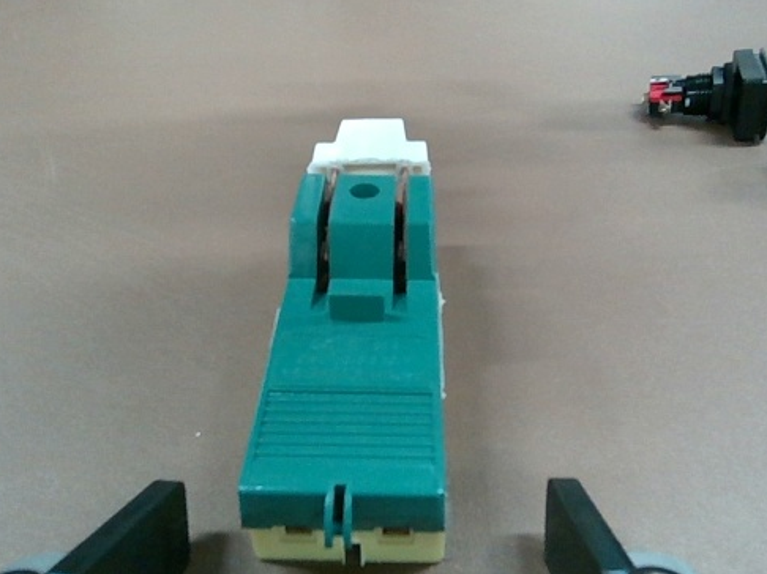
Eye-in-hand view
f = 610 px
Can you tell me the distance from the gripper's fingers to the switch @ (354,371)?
1.8 inches
